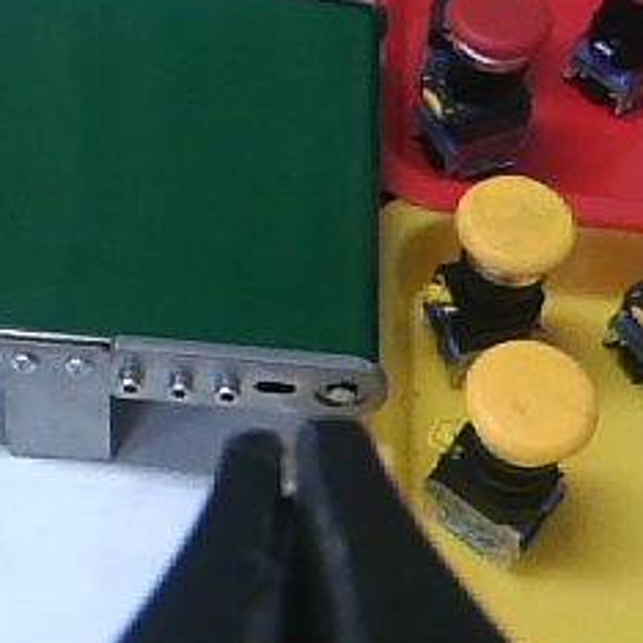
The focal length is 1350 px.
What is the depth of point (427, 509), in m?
0.44
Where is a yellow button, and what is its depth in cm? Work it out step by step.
Position in the image: (531, 394)
Edges: (465, 403), (594, 403)
Span in pixels = 594 − 465 = 129 px
Actual span ≈ 3.6 cm
Depth = focal length × actual span ÷ span in pixels = 1350 × 3.6 ÷ 129 = 37.7 cm
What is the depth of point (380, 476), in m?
0.10
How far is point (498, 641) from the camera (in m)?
0.08
